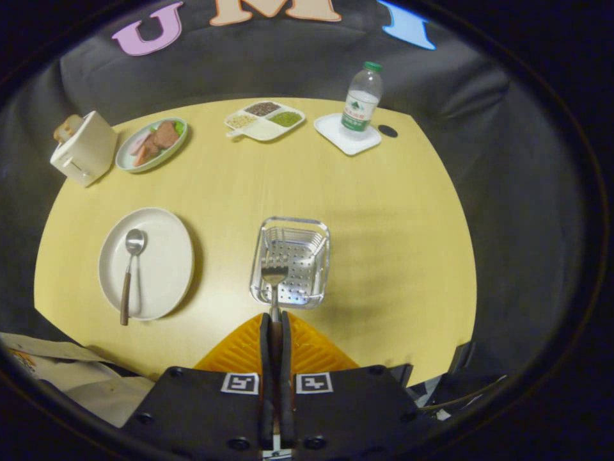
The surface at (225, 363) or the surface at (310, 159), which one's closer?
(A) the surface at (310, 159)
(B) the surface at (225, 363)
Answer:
B
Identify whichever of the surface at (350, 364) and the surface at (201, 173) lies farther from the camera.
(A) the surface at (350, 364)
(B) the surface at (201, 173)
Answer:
B
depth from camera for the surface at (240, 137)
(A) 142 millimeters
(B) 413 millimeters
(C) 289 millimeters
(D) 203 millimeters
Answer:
B
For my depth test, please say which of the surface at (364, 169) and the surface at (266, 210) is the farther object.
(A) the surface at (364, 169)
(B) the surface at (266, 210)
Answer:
A
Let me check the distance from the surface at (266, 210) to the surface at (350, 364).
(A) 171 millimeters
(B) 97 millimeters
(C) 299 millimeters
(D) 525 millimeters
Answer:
C
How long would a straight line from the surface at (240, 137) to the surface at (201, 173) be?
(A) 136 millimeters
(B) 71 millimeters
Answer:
A
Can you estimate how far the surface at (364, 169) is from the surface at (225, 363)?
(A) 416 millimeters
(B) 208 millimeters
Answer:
A
